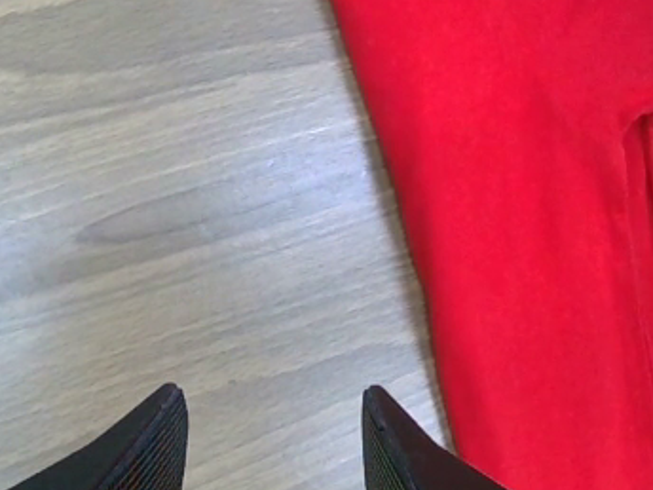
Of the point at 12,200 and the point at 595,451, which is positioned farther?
the point at 595,451

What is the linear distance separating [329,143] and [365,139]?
1.5 cm

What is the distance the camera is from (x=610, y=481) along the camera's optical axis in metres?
0.319

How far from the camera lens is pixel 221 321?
275 millimetres

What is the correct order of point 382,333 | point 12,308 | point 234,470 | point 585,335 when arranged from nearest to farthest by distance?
1. point 12,308
2. point 234,470
3. point 382,333
4. point 585,335

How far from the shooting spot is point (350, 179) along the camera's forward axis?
29.3 cm

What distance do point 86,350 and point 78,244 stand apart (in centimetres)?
3.8

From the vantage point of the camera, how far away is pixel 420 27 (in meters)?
0.296

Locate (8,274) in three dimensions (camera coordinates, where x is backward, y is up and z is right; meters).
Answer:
(-0.254, -0.010, -0.110)

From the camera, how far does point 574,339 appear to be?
31.5 centimetres

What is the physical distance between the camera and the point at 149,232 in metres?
0.269

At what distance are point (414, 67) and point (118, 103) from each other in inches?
4.45

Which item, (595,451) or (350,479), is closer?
(350,479)

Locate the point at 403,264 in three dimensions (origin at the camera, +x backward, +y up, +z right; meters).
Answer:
(-0.299, -0.008, 0.030)

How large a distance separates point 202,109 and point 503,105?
121 millimetres

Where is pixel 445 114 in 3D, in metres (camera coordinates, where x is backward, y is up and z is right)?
(-0.299, 0.051, 0.046)

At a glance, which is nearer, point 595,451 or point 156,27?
point 156,27

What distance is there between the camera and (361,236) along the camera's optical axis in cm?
29.4

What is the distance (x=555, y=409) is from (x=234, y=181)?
0.163 m

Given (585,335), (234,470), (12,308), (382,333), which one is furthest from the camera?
(585,335)

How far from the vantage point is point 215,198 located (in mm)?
277

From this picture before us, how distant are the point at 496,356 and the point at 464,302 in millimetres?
26

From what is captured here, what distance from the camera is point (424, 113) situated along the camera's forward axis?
29.6cm
